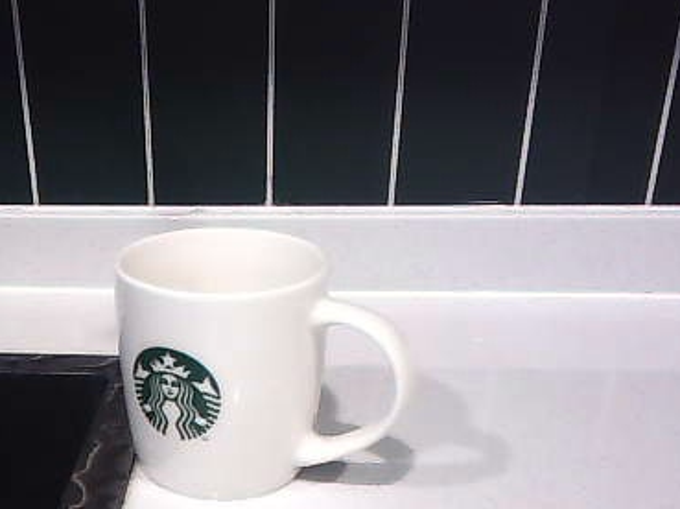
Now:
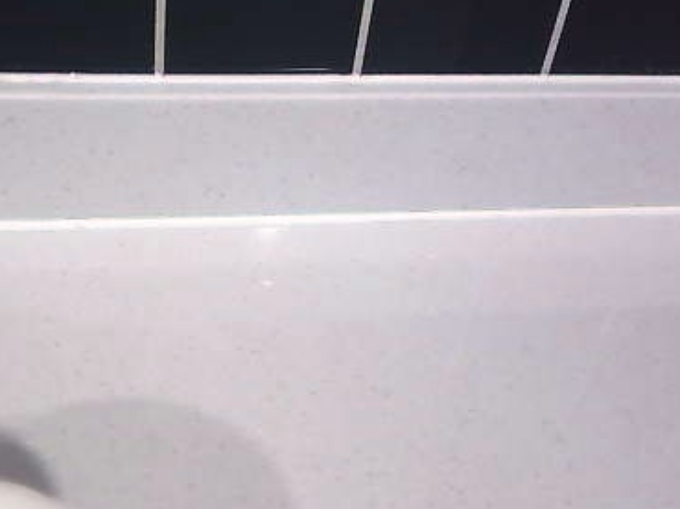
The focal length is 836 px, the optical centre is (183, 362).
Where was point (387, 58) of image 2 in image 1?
[537, 194]
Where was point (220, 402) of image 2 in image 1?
[426, 371]
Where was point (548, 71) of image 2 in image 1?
[650, 202]
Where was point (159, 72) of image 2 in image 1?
[391, 204]
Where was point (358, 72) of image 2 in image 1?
[518, 204]
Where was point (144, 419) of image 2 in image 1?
[381, 374]
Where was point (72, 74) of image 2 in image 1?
[339, 206]
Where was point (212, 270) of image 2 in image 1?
[422, 317]
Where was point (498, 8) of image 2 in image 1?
[610, 164]
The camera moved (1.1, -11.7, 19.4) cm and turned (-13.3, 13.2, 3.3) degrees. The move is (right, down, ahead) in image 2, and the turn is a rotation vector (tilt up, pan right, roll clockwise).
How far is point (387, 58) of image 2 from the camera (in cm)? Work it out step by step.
Same point in image 1: (537, 194)
Lens distortion: small
Corrected for the turn = (537, 194) rotated by (13.3, -13.2, -3.3) degrees = (328, -18)
Parallax in y = -18 − 58 = -76 px
Pixels from centre = -18 − 362 = -380 px
Depth = (focal length × move down − pixels from centre × move ahead) / parallax = (836 × (-11.7) − (-380) × 19.4) / (-76) = (-9781.2 − (-7372)) / (-76) = -2409.2 / (-76) = 31.7 cm
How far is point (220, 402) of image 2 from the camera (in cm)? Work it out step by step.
Same point in image 1: (426, 371)
Lens distortion: small
Corrected for the turn = (426, 371) rotated by (13.3, -13.2, -3.3) degrees = (224, 168)
Parallax in y = 168 − 402 = -234 px
Pixels from centre = 168 − 362 = -194 px
Depth = (focal length × move down − pixels from centre × move ahead) / parallax = (836 × (-11.7) − (-194) × 19.4) / (-234) = (-9781.2 − (-3763.6)) / (-234) = -6017.6 / (-234) = 25.7 cm
